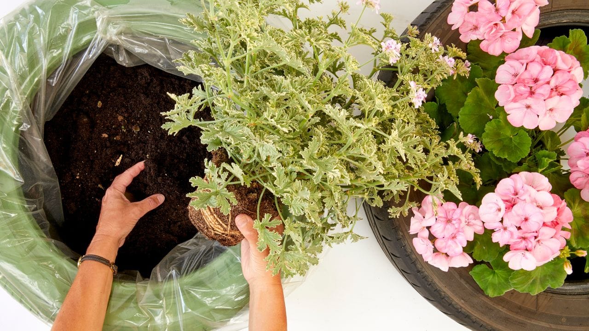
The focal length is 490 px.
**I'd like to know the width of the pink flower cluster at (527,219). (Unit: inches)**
4.8 in

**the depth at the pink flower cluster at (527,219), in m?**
0.637 m

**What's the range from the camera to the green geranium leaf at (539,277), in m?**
0.740 m

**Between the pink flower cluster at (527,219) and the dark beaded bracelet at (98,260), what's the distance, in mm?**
659 mm

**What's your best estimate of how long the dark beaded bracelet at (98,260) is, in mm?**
66 mm

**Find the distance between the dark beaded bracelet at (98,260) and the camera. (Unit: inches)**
32.1 in

